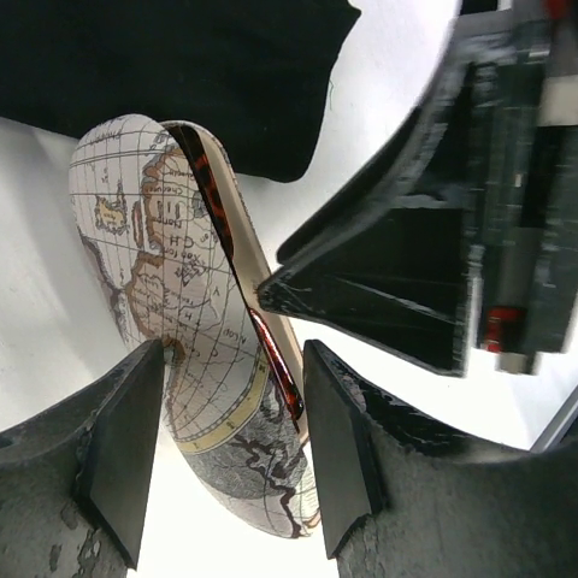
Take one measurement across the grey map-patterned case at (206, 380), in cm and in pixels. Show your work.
Actual size ≈ 13.9 cm
Endpoints: (103, 124), (268, 531)
Size in pixels = √((268 - 103)² + (531 - 124)²) = 439 px
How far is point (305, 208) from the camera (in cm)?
24.3
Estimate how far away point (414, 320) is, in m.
0.148
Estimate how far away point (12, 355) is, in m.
0.176
